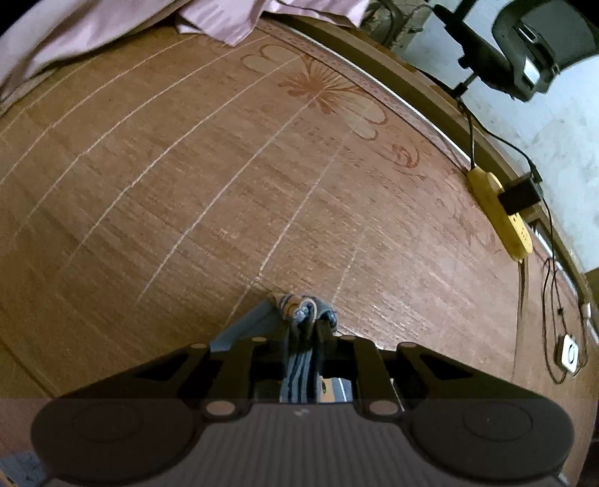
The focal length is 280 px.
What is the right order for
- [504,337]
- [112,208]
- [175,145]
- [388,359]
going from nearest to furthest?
[388,359] → [112,208] → [175,145] → [504,337]

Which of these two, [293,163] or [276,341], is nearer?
[276,341]

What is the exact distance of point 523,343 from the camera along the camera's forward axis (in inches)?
11.90

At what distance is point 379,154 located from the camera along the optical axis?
0.966 feet

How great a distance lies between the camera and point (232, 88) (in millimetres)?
246

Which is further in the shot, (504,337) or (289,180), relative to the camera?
(504,337)

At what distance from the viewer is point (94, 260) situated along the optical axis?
0.498 feet

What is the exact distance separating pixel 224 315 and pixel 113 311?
0.078 meters

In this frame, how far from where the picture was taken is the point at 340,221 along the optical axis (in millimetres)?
239

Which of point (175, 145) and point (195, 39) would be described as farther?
point (195, 39)

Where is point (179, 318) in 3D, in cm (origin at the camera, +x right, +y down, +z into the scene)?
(-8.1, 4.0, 16.5)

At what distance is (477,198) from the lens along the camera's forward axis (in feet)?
1.172

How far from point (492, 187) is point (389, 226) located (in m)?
0.231

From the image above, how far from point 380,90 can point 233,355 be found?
427 millimetres

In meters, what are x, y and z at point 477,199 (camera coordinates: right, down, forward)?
(0.271, -0.091, 0.359)

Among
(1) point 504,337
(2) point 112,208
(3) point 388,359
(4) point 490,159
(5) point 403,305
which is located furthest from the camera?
(4) point 490,159

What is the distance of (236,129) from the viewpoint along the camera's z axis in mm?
230

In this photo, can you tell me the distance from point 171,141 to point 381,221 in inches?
8.20

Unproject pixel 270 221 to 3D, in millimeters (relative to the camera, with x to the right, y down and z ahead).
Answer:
(-25, -29, 213)

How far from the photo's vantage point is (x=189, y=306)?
0.559 ft

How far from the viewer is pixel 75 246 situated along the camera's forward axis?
148 millimetres

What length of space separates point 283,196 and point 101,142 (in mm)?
175

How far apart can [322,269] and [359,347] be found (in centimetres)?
13.0
